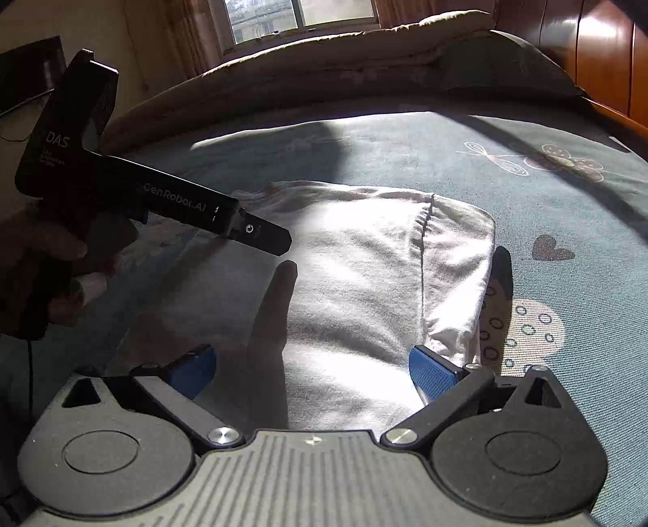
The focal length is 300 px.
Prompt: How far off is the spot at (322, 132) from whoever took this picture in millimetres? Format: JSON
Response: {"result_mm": 519}

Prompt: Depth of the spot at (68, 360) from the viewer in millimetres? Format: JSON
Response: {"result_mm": 198}

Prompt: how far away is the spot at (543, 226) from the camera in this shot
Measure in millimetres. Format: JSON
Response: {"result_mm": 208}

